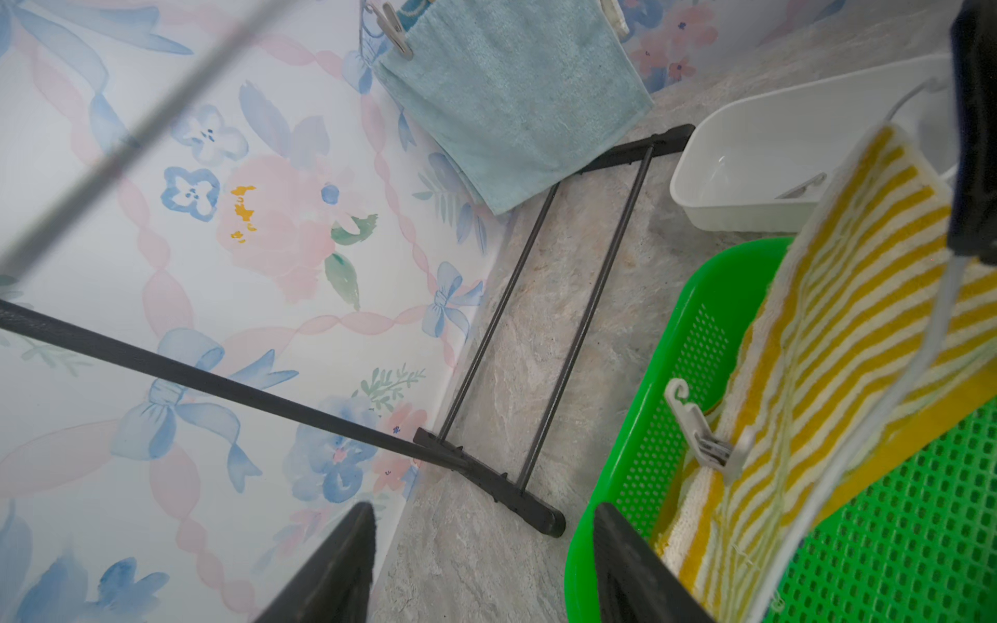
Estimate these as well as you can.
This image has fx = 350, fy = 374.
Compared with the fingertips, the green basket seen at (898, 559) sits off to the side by 295mm right.
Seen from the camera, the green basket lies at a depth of 252mm.
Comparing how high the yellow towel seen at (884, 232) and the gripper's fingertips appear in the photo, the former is higher.
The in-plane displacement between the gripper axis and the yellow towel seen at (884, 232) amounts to 167mm right and 51mm up.
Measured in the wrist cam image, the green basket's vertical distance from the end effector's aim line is 172mm down.
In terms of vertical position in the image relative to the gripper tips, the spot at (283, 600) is further down.
